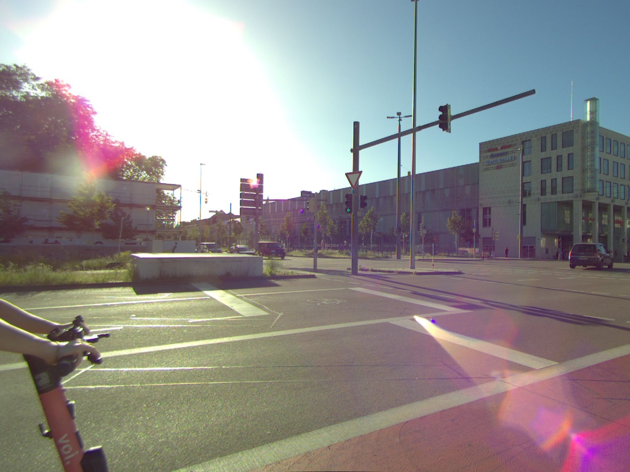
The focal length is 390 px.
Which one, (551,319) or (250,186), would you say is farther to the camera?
(250,186)

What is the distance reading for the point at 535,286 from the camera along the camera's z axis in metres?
11.9

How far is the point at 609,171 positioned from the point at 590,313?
72.0m

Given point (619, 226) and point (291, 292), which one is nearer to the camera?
point (291, 292)

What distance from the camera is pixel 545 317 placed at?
7.18 meters

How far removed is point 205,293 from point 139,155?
6276cm

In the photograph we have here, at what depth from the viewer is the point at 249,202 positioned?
3327 cm

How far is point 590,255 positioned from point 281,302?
22.3 m

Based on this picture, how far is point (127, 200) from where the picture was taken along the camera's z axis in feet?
147

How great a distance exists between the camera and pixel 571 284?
509 inches

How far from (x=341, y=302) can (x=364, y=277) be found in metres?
5.40

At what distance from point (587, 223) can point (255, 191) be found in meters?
62.5

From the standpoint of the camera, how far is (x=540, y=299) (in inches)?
377

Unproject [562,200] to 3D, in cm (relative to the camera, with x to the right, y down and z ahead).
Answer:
(4080, -564, 6197)

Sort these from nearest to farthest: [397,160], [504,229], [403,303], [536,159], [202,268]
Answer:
[403,303]
[202,268]
[397,160]
[536,159]
[504,229]

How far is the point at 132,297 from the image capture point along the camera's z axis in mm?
8832

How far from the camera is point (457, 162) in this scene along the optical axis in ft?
251

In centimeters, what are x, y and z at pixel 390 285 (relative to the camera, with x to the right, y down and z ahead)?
(230, 145, 1170)

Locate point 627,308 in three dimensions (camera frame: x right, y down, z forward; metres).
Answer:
(6.99, 1.57, 8.30)

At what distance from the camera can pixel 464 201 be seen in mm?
75124

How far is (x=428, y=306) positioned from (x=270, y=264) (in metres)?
7.76

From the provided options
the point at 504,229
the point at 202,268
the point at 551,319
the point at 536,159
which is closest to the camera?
the point at 551,319

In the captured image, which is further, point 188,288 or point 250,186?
point 250,186
